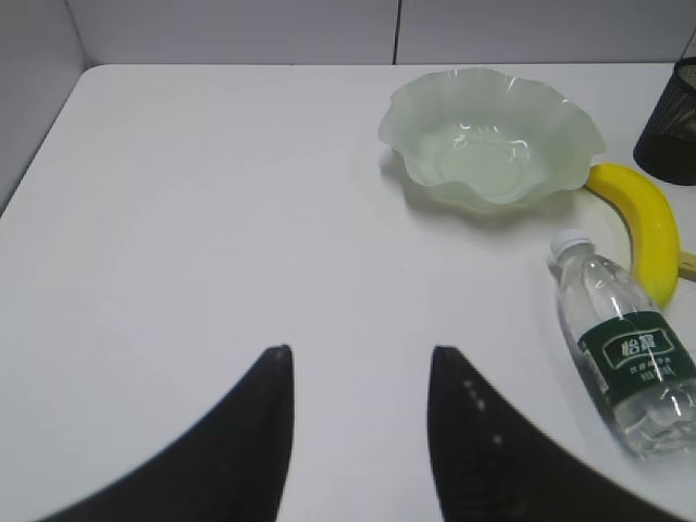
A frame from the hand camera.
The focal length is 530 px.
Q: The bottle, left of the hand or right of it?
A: Right.
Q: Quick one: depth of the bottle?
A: 33.8 cm.
